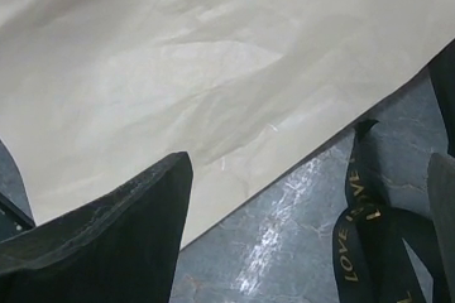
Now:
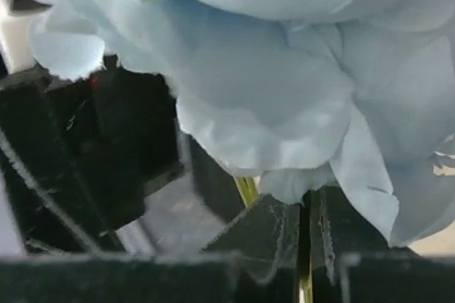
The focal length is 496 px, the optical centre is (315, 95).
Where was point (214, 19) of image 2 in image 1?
out of view
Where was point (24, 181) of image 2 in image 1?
out of view
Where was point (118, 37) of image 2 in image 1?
out of view
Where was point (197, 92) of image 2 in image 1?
out of view
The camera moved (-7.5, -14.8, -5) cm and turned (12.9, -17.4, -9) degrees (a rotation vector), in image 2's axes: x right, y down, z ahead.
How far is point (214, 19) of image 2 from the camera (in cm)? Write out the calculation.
In image 1: out of view, so can't triangulate
Estimated depth: about 8.1 cm
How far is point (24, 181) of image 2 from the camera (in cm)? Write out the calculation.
In image 1: out of view, so can't triangulate
Estimated depth: about 20.0 cm
